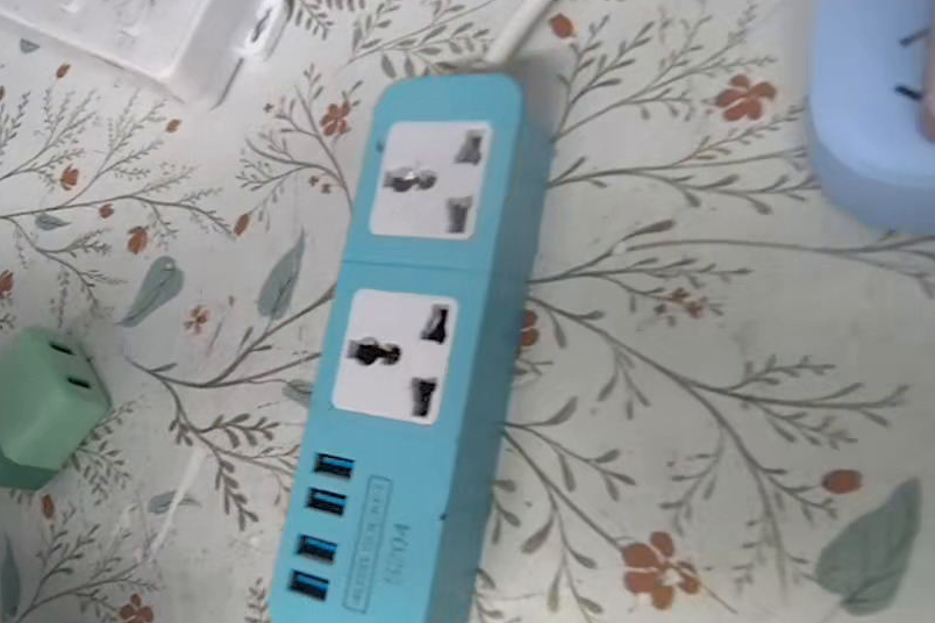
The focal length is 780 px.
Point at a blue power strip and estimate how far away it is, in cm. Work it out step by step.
Position in the image: (375, 568)
Endpoints: (323, 351), (508, 386)
Size in pixels = √((508 − 323)² + (386 − 351)²) = 188 px
Physical size ≈ 5.4 cm
Distance = focal length × physical size / size in pixels = 780 × 5.4 / 188 = 22.4 cm
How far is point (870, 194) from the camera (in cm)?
18.4
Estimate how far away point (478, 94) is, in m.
0.23
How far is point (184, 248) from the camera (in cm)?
30.6
